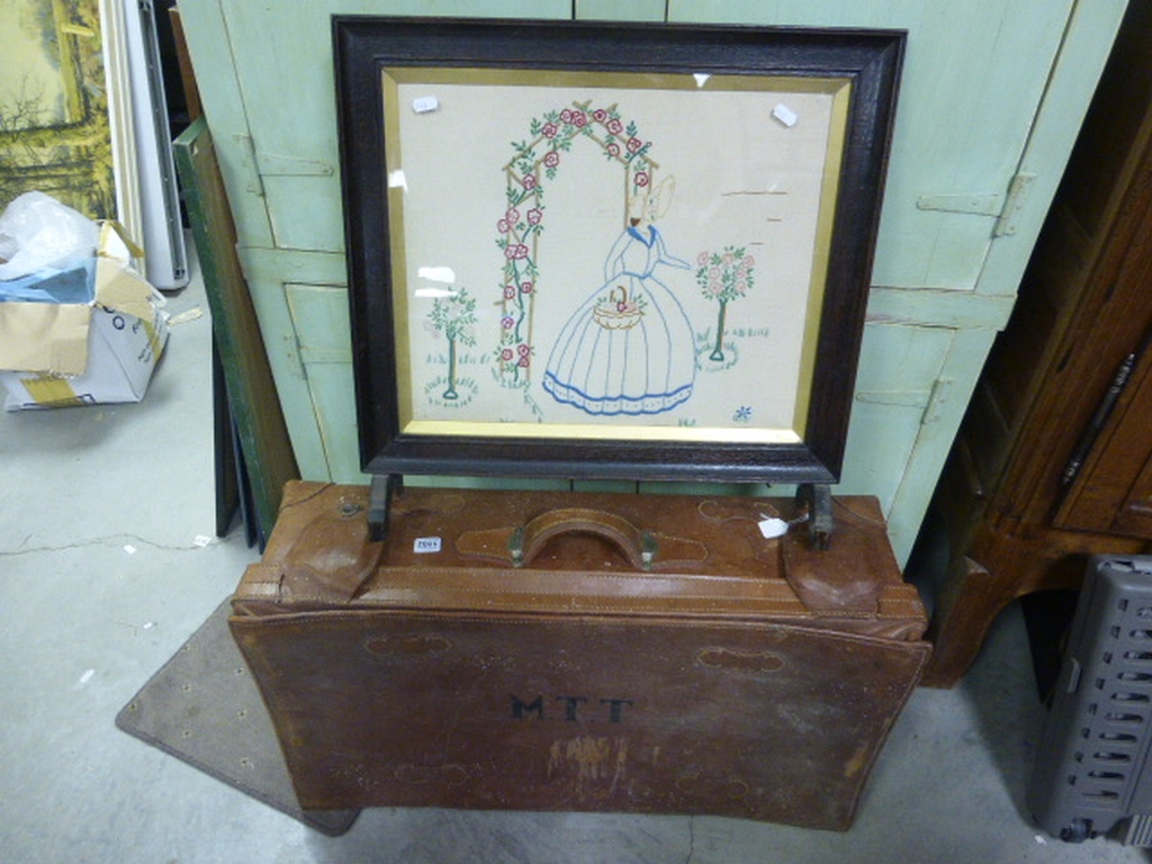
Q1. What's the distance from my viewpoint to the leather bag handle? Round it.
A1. 1.2 metres.

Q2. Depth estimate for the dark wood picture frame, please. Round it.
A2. 1.1 metres.

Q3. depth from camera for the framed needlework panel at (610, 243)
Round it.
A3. 1.2 metres.

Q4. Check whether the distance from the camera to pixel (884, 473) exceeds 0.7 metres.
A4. Yep.

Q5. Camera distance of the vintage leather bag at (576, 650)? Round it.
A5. 1.2 metres.

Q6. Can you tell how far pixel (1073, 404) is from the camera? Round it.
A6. 1.3 metres.

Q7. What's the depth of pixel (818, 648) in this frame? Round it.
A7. 1.2 metres.

